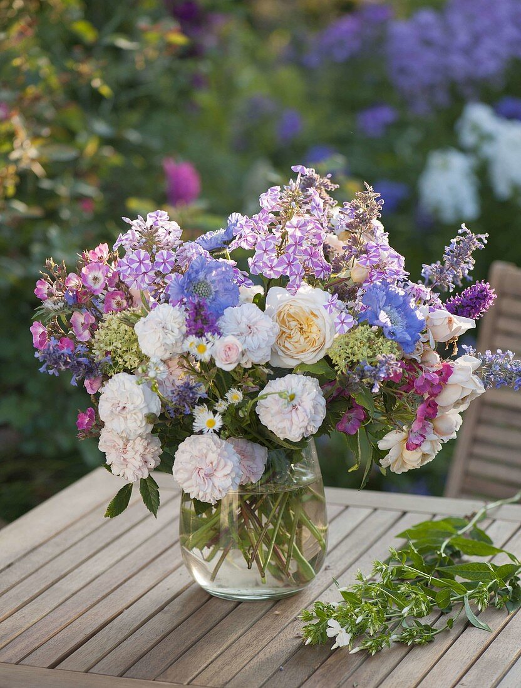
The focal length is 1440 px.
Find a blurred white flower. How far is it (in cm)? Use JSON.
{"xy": [449, 186], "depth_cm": 314.5}
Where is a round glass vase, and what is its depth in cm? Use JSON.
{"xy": [260, 531], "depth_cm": 152.9}
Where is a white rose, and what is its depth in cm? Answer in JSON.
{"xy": [300, 325], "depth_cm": 141.9}
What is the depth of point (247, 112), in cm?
404.2
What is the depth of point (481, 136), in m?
3.238
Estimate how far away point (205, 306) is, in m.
1.402
